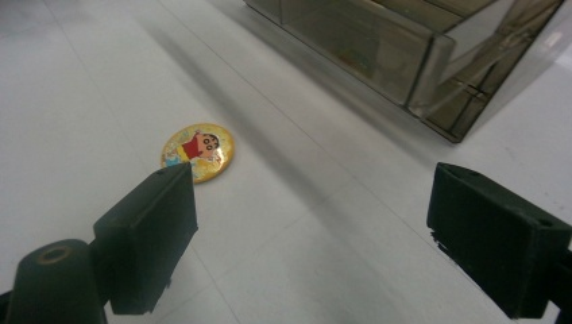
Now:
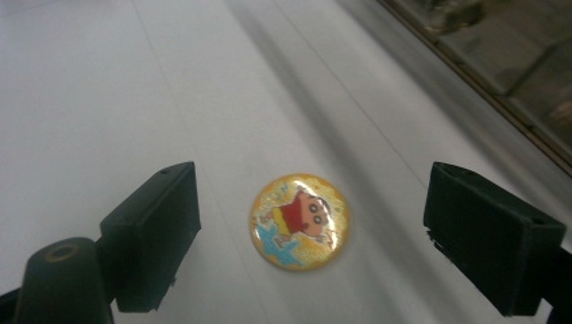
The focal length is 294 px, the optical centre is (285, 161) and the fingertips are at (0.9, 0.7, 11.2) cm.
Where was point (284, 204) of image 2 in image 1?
[185, 142]
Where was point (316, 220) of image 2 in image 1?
[208, 148]
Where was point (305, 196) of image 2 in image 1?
[201, 135]
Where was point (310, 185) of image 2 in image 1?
[204, 128]
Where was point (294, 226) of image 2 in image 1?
[193, 154]
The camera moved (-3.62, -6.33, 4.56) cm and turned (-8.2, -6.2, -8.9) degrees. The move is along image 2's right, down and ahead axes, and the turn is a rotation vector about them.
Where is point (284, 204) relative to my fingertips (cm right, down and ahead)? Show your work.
Match in image 1: (185, 142)
Lens distortion: small
Corrected for the turn = (185, 142) rotated by (8.2, 6.2, 8.9) degrees = (225, 88)
Shift in y = 88 − 204 = -116 px
Pixels from centre = 88 − 161 = -73 px
Depth = (focal length × move down − pixels from centre × move ahead) / shift = (294 × (-6.33) − (-73) × 4.56) / (-116) = (-1861.02 − (-332.88)) / (-116) = -1528.14 / (-116) = 13.2 cm
Right of the camera = (x − centre x) × depth / focal length = (284 − 285) × 13.2 / 294 = 0.0 cm
Down from the camera = (y − centre y) × depth / focal length = (204 − 161) × 13.2 / 294 = 1.9 cm
From the fingertips = (right, down, depth) − fingertips = (0.0, 1.9, 13.2) − (0.9, 0.7, 11.2) = (-0.9, 1.2, 2.0) cm
Is that point where the fingertips would close? no
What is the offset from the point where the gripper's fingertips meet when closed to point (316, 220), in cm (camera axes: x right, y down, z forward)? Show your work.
Match in image 1: (208, 148)
Lens distortion: small
Corrected for the turn = (208, 148) rotated by (8.2, 6.2, 8.9) degrees = (246, 97)
Shift in y = 97 − 220 = -123 px
Pixels from centre = 97 − 161 = -64 px
Depth = (focal length × move down − pixels from centre × move ahead) / shift = (294 × (-6.33) − (-64) × 4.56) / (-123) = (-1861.02 − (-291.84)) / (-123) = -1569.18 / (-123) = 12.8 cm
Right of the camera = (x − centre x) × depth / focal length = (316 − 285) × 12.8 / 294 = 1.3 cm
Down from the camera = (y − centre y) × depth / focal length = (220 − 161) × 12.8 / 294 = 2.6 cm
From the fingertips = (right, down, depth) − fingertips = (1.3, 2.6, 12.8) − (0.9, 0.7, 11.2) = (0.4, 1.9, 1.6) cm
Is that point where the fingertips would close? no
